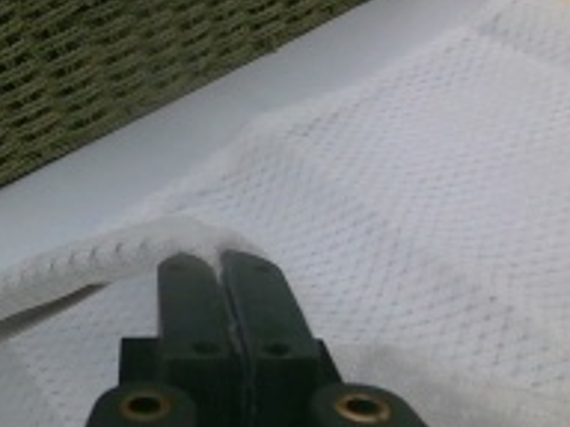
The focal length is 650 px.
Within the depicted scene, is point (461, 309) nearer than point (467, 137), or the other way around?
point (461, 309)

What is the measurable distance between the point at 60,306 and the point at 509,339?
170mm

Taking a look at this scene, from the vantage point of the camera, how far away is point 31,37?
0.296 meters

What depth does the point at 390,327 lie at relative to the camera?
24.4cm

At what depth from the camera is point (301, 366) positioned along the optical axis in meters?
0.084

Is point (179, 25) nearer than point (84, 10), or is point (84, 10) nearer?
point (84, 10)

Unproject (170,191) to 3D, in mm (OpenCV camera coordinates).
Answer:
(-56, -11, 309)

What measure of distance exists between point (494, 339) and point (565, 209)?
0.077 metres

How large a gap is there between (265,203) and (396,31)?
0.541 ft

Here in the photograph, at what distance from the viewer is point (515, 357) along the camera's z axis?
0.233 m

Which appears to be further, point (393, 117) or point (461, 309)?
point (393, 117)

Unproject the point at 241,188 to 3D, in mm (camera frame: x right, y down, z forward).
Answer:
(-21, -12, 305)

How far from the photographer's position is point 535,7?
396 mm

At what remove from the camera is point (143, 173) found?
324 mm

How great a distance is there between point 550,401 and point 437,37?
234 millimetres

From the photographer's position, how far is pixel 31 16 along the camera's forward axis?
0.958 feet

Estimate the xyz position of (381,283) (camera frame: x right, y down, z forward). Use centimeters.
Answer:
(3.6, 2.7, 26.0)

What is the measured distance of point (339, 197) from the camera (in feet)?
0.970

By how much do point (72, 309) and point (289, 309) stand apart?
0.602 feet

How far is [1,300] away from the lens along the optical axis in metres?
0.255

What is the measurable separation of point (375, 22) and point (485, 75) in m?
0.086

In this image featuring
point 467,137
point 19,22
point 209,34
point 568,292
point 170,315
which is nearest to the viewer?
point 170,315

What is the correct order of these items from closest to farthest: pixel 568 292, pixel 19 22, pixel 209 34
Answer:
pixel 568 292 → pixel 19 22 → pixel 209 34
